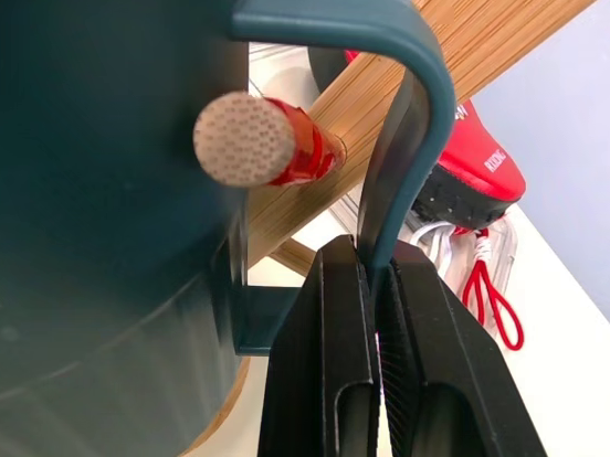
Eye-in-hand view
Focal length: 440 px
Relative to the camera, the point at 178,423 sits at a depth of 10.1 centimeters.
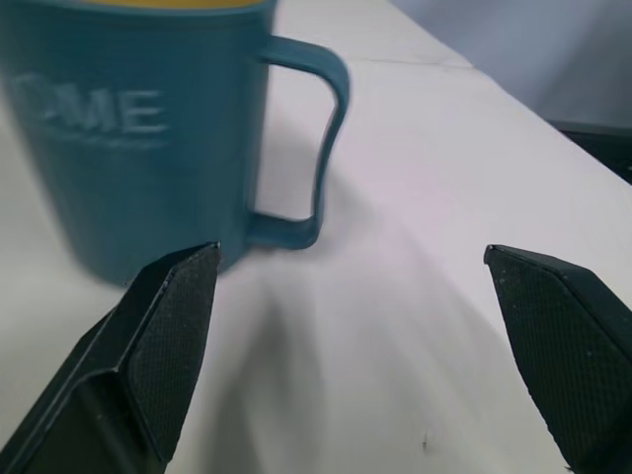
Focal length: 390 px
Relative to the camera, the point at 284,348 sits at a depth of 13.9 centimeters.
